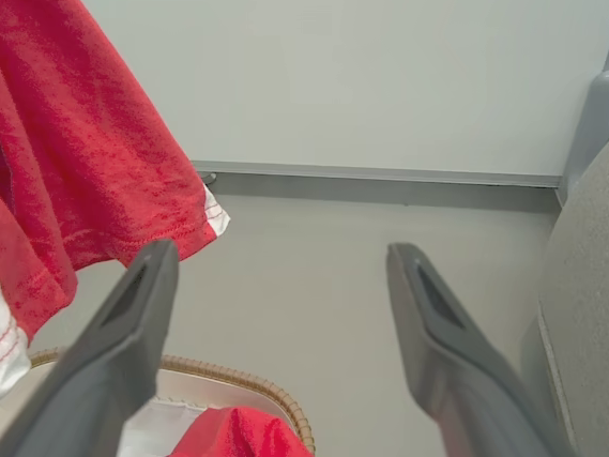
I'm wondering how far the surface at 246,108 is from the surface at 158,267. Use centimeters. Around 68.5cm, point to point.
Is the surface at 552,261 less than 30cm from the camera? No
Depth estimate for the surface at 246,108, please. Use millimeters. Its depth is about 757mm.
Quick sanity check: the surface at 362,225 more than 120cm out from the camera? No
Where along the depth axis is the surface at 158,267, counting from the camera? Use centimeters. 9.8cm from the camera.
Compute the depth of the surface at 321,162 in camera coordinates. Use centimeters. It's 80.0cm away.
